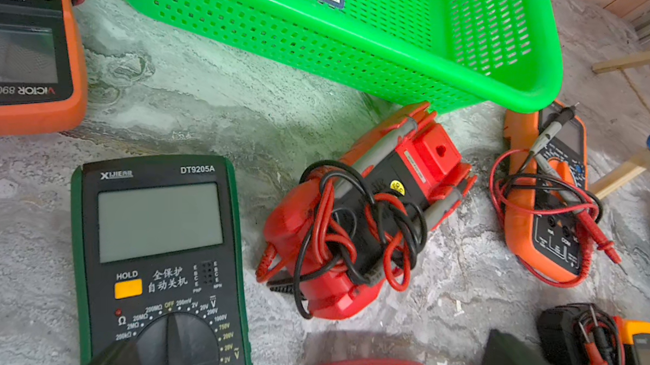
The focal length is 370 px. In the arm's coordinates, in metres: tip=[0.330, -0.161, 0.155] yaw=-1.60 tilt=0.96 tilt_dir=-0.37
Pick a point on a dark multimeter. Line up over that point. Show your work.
Dark multimeter: at (155, 234)
Going straight down, the gripper lands at: (218, 333)
Gap right in the picture: about -0.037 m
Gap up in the picture: about 0.046 m
Picture right, in the arm's axes = (cos(yaw), sin(yaw)) = (cos(-1.60), sin(-1.60)) = (-0.029, -1.000)
Picture up, in the arm's axes = (-sin(yaw), cos(yaw)) = (1.000, -0.029)
Move = gap right * picture right + gap up * picture up = -0.037 * (-0.029, -1.000) + 0.046 * (1.000, -0.029) = (0.047, 0.036) m
Goal = tip + move = (0.330, -0.161) + (0.047, 0.036) = (0.377, -0.125) m
Distance to move = sqrt(0.047^2 + 0.036^2) = 0.059 m
Already lined up (within 0.02 m)? 0.059 >= 0.02, so no
